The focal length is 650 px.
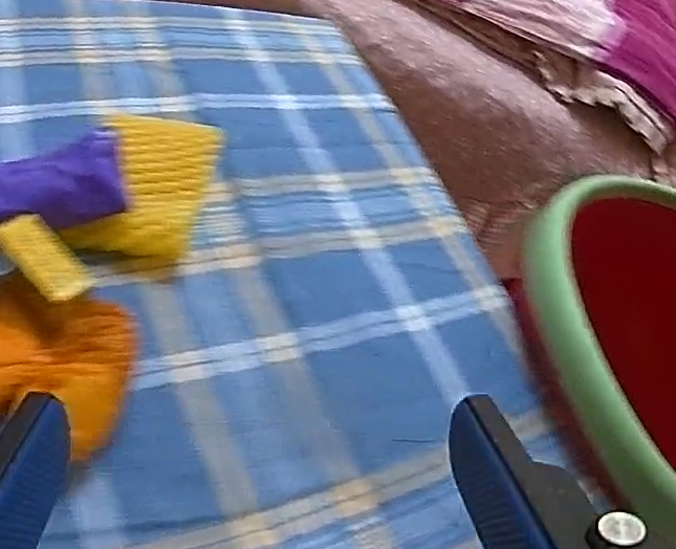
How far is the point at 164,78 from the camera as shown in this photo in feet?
1.102

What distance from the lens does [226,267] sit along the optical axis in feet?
0.877

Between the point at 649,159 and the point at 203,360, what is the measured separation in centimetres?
63.4

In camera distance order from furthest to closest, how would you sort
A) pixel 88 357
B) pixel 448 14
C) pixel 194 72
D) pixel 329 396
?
pixel 448 14 > pixel 194 72 > pixel 329 396 > pixel 88 357

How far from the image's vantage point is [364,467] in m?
0.231

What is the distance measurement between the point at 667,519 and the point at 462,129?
0.544 metres

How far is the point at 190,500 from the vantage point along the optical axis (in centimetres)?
19.9

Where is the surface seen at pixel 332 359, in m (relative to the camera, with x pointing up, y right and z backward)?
(-0.034, -0.002, -0.257)

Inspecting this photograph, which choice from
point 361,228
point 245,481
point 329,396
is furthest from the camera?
point 361,228

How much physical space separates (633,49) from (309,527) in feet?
2.283

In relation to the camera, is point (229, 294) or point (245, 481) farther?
point (229, 294)

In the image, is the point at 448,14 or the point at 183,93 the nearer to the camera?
the point at 183,93

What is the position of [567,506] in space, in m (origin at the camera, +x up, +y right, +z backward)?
(-0.034, 0.034, -0.086)

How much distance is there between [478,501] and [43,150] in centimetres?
25.0

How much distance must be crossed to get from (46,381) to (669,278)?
0.410 meters

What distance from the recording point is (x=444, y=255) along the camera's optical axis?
1.058 ft

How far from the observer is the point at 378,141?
36.7cm

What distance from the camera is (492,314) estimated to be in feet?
1.004

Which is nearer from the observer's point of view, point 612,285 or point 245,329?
point 245,329

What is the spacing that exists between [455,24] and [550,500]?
735 mm

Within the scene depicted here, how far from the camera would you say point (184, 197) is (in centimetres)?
26.5

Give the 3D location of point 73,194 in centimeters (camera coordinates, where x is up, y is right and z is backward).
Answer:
(3.0, -9.9, -22.7)

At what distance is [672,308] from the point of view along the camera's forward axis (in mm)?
435
